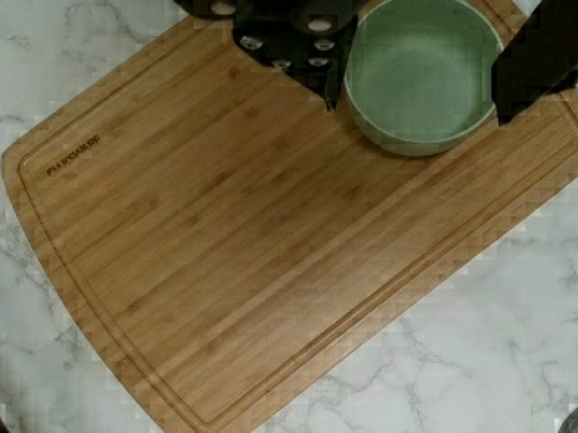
Do you see a green bowl anywhere? Answer yes or no.
Answer: yes
depth from camera for the spot at pixel <172, 414>
(in cm)
Answer: about 41.5 cm
Tell me how far into the scene the cutting board at pixel <280, 244> sits, measured from the camera. (in cm)
(Use "n/a" if it's out of view.)
Answer: about 43.3 cm
